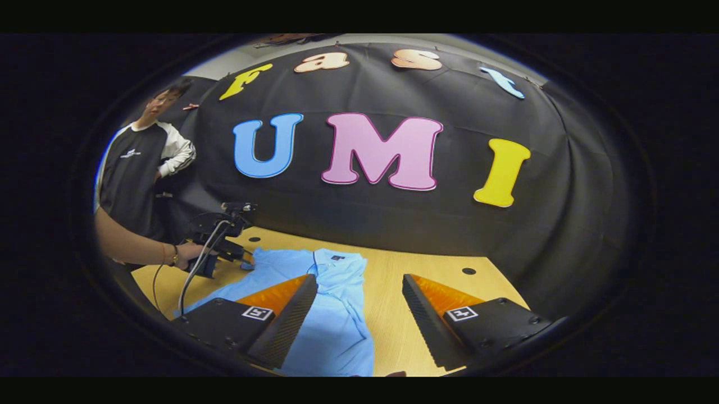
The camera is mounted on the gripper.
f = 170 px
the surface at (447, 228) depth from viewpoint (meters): 0.574
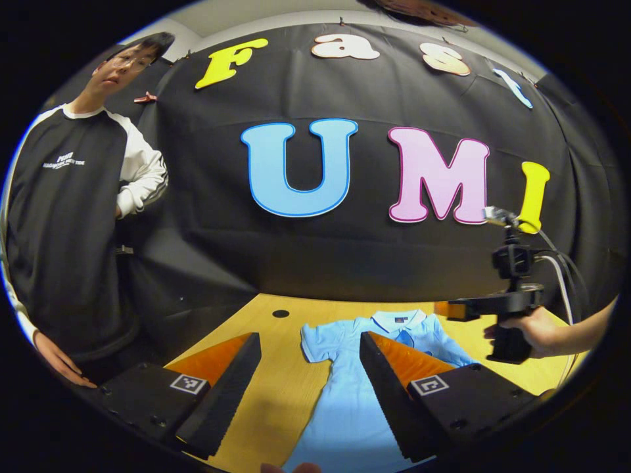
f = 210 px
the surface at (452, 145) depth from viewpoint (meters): 0.487
